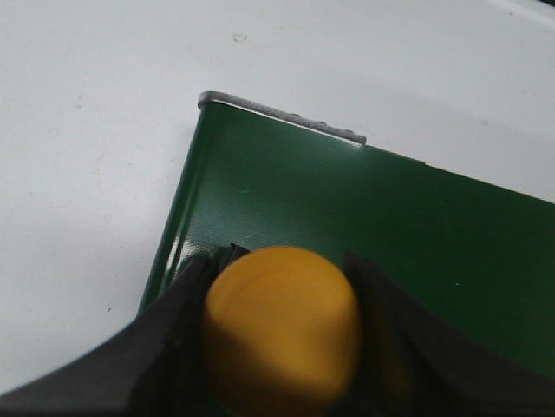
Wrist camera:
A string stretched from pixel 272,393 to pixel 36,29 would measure 25.6 cm.
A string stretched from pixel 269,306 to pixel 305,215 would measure 9.6 cm.
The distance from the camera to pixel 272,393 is 9.4 cm.
